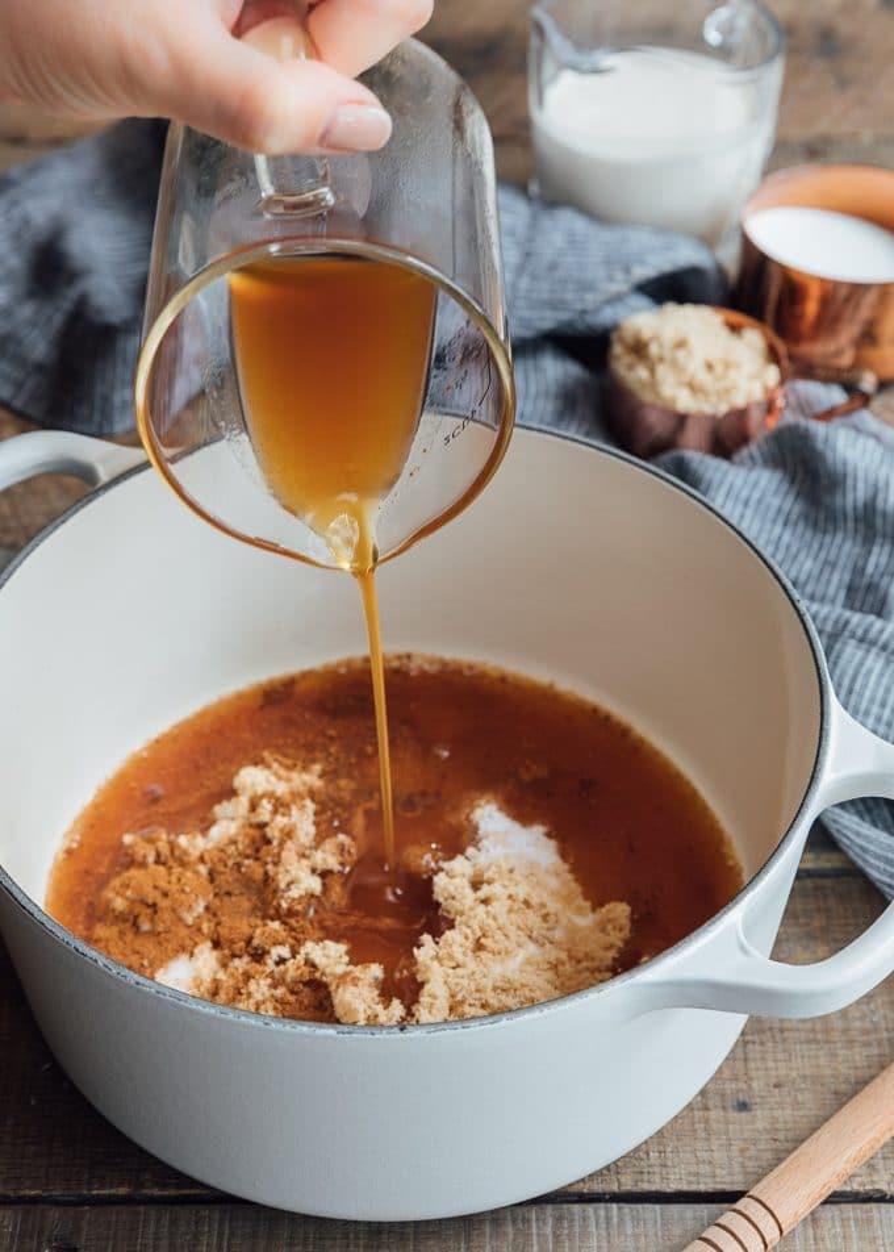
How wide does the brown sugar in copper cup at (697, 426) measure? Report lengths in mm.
I'd put it at 55 mm.

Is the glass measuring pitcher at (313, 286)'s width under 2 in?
no

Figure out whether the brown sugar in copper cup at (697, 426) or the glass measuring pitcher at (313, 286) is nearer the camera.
Looks like the glass measuring pitcher.

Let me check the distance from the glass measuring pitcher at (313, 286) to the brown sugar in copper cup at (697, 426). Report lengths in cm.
It's about 22.7 cm.

